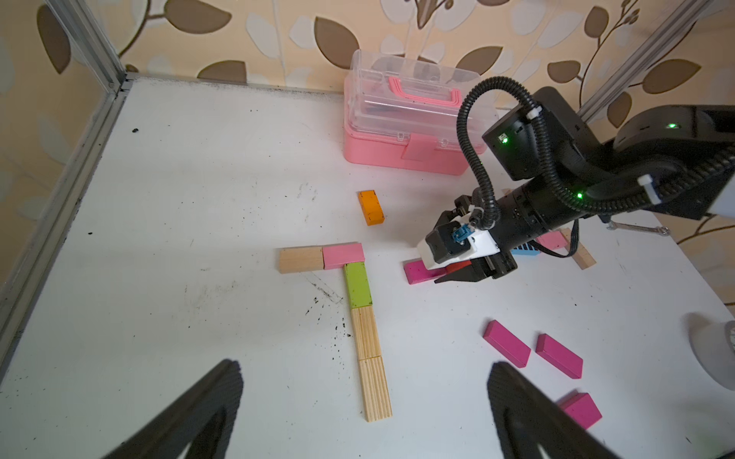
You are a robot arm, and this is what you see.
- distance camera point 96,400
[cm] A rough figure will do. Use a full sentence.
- Seen from the camera, point 96,400 lies at a depth of 26 centimeters.
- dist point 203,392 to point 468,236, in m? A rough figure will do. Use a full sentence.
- The estimated distance from point 468,236 to point 203,392 is 0.24 meters.
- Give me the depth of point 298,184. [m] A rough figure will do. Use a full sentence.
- The estimated depth of point 298,184 from the camera is 0.43 meters.
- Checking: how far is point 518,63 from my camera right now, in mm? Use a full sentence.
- The depth of point 518,63 is 624 millimeters.
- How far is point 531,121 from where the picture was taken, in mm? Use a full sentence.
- Measured from the camera, point 531,121 is 204 millimeters away.
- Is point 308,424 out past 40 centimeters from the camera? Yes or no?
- No
